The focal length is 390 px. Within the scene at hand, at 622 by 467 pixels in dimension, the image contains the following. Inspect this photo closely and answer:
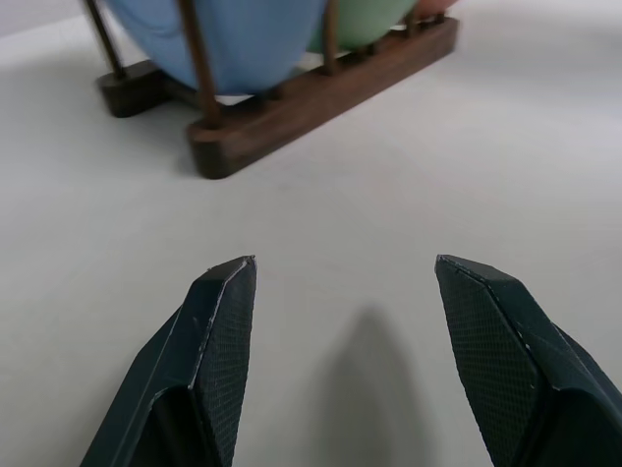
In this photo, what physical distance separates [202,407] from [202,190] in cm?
12.5

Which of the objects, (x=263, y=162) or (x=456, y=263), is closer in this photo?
(x=456, y=263)

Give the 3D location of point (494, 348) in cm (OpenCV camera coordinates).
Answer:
(3.4, 2.1, 7.1)

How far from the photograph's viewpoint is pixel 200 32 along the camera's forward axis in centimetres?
14.7

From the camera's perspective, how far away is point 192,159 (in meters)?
0.191

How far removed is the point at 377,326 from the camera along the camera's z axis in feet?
0.386

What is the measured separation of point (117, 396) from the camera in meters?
0.060

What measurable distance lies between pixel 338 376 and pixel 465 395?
3.3cm

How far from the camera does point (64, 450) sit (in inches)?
3.74

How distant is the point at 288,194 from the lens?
0.168 m

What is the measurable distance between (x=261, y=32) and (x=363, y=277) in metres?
0.098

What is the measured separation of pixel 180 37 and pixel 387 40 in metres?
0.137

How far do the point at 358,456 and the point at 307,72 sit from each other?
0.612ft

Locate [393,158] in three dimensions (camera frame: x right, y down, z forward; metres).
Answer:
(0.039, -0.035, 0.183)

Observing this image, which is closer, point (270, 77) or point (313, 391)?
point (313, 391)

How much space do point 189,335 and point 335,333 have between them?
0.059 metres

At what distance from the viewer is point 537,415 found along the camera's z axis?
0.060 m

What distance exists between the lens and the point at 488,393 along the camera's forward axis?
7.4cm

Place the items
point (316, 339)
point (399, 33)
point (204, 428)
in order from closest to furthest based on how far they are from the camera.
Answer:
point (204, 428) → point (316, 339) → point (399, 33)

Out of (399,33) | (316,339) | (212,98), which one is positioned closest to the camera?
(316,339)

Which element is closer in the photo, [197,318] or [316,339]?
[197,318]

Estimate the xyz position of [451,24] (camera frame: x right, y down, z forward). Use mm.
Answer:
(96, -143, 263)

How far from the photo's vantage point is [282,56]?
15.8cm
